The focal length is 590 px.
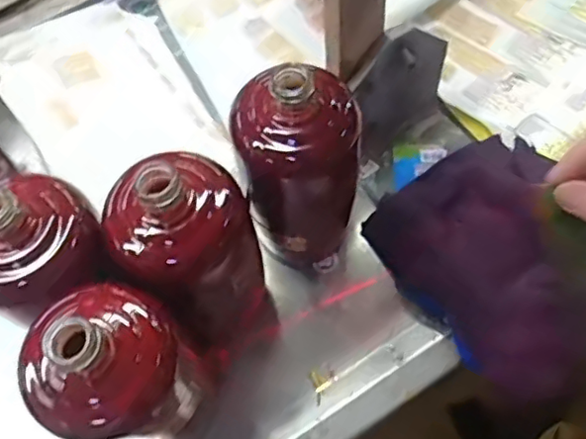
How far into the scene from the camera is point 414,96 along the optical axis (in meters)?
0.515

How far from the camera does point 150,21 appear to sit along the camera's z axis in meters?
0.591

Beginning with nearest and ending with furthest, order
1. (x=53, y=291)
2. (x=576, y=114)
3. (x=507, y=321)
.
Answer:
1. (x=53, y=291)
2. (x=507, y=321)
3. (x=576, y=114)

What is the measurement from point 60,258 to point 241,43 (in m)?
0.314

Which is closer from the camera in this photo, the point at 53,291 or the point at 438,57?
the point at 53,291

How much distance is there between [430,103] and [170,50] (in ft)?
0.840

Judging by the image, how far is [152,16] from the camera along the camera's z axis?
591 mm

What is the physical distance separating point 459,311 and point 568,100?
0.256 meters

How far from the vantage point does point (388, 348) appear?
0.454m

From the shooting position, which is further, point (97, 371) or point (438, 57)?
point (438, 57)

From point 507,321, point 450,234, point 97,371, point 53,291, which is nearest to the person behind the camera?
point 97,371

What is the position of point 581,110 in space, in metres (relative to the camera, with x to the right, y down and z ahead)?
(0.264, -0.100, 0.537)

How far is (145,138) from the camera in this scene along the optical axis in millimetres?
544

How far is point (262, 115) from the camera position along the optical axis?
1.150 ft

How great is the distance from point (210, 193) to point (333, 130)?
8.8cm

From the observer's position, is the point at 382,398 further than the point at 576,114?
No

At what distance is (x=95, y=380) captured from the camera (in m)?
0.296

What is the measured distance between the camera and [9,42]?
55.2 cm

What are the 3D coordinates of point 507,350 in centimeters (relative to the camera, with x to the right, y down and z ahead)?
(14.5, 8.9, 39.8)

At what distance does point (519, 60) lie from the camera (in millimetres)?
558

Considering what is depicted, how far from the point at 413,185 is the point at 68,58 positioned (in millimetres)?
345

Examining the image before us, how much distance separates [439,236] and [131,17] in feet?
1.217

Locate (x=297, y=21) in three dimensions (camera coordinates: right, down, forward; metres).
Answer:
(0.005, -0.199, 0.593)
